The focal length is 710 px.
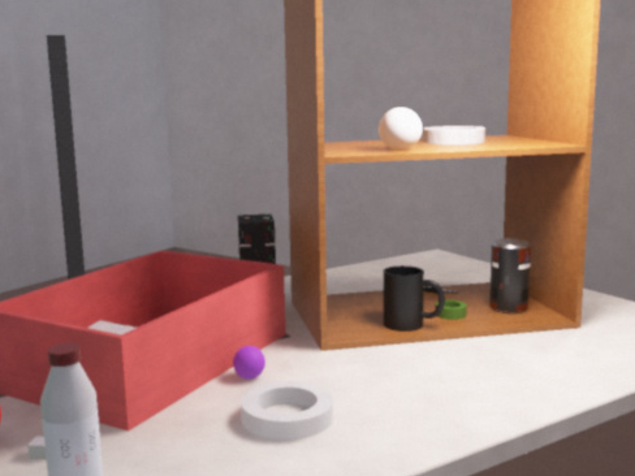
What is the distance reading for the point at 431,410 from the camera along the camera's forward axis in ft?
2.998

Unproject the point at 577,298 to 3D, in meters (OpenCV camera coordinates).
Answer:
(0.427, 0.100, 1.193)

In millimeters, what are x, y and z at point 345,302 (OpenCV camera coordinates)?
(52, 120, 1330)

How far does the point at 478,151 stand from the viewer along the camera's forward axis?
110.3 cm

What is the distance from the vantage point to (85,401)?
68.0 cm

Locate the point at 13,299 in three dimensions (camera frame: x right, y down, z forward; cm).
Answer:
(-43.2, 8.8, 99.5)

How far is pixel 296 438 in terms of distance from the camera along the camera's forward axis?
841 millimetres

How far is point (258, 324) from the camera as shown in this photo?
3.639 ft

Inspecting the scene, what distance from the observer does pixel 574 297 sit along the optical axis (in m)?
1.200

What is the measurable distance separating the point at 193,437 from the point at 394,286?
17.50 inches

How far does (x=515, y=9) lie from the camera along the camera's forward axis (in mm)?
1326

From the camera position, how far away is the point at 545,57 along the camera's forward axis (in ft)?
4.056

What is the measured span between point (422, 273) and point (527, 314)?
0.734 ft

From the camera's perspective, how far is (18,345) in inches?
36.62
